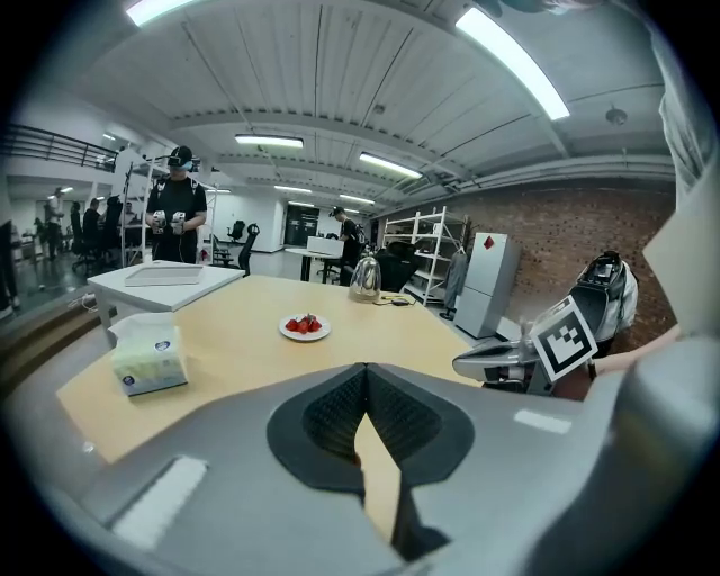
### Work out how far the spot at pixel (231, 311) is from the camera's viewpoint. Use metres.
0.48

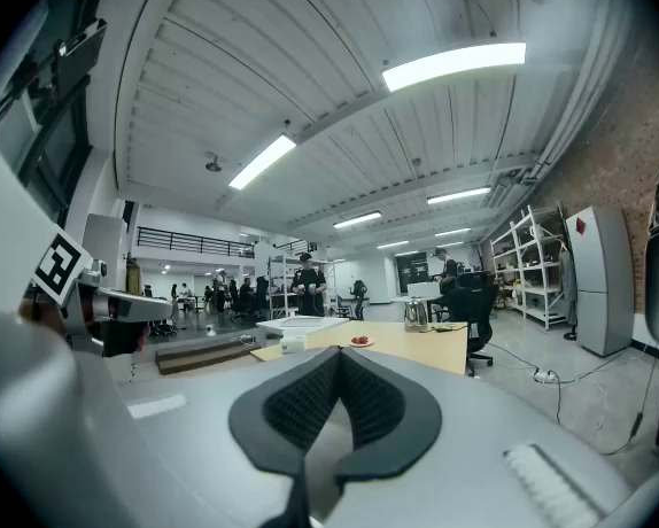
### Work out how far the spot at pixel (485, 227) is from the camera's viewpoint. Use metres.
3.92

